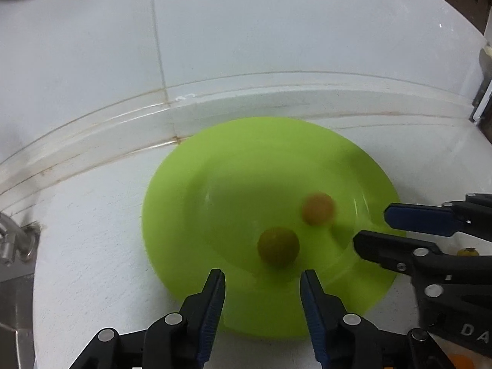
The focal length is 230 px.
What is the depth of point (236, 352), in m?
0.13
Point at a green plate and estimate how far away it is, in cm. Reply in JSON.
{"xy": [241, 179], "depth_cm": 20.9}
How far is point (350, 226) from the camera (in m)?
0.19
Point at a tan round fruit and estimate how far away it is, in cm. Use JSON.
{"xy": [279, 244], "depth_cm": 15.2}
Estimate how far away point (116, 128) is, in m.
0.20
